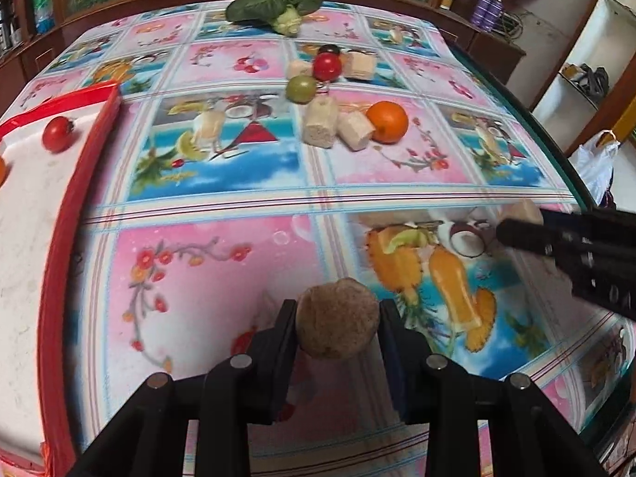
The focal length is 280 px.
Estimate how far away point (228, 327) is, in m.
0.12
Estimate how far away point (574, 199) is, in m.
0.27
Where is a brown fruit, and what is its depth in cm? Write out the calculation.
Position in the image: (337, 319)
Edge pixels: (296, 318), (378, 318)
Apparent span = 378 - 296 = 82 px
True span: about 3.1 cm
Depth = focal length * true span / apparent span = 280 * 3.1 / 82 = 10.6 cm
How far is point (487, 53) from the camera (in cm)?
111.1
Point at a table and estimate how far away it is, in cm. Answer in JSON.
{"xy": [295, 202], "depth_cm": 17.4}
